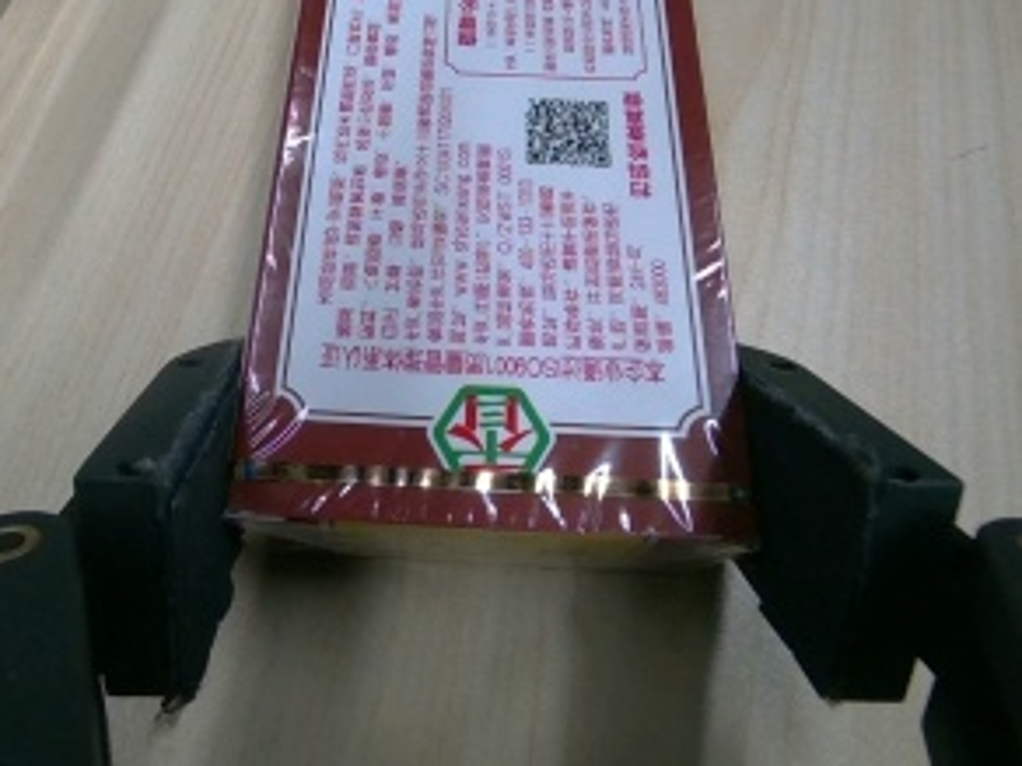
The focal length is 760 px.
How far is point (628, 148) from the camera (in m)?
0.087
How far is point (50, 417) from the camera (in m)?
0.111
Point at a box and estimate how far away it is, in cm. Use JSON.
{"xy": [495, 414], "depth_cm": 7.5}
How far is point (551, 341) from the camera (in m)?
0.078
